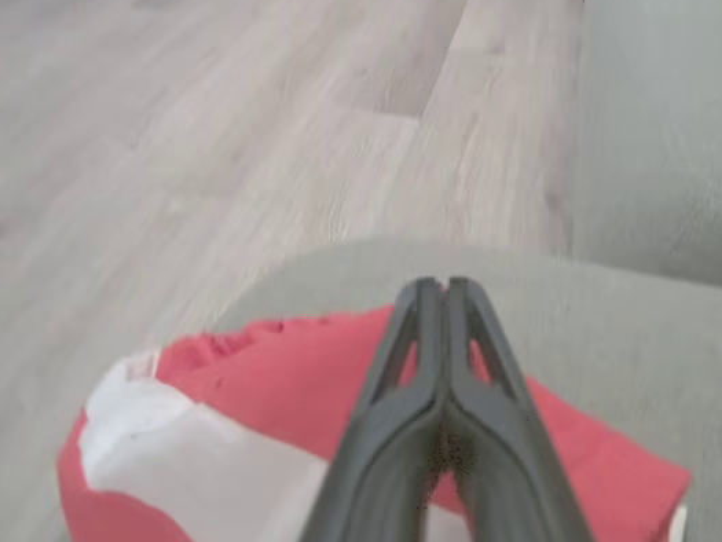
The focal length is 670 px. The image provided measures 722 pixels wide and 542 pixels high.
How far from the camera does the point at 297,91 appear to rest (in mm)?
1266

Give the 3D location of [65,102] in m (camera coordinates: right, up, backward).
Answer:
(-0.522, 0.302, -1.242)

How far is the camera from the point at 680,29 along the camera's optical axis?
635 millimetres

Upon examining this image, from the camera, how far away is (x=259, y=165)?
3.552 ft

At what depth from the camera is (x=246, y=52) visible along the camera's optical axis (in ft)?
4.57

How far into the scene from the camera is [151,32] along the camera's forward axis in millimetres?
1459

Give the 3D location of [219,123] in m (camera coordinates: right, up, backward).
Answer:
(-0.240, 0.256, -1.181)

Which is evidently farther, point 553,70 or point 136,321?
point 553,70

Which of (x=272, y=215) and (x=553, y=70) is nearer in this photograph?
(x=272, y=215)

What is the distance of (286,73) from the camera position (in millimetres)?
1317

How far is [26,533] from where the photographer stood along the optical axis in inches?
25.38

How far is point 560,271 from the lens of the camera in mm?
357

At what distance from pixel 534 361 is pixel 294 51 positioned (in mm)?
1223

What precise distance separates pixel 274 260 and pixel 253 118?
14.92 inches

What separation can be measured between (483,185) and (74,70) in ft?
2.73

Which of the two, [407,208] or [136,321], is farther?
[407,208]

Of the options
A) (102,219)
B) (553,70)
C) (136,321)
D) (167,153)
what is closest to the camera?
(136,321)

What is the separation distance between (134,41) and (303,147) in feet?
1.83

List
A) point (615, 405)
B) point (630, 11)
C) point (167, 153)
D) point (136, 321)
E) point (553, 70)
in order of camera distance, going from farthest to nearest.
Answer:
point (553, 70)
point (167, 153)
point (136, 321)
point (630, 11)
point (615, 405)

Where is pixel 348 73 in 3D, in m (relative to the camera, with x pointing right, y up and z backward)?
(-0.022, 0.390, -1.318)

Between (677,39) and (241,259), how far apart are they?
0.59m

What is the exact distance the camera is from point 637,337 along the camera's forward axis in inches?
12.01

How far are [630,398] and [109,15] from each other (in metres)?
1.55
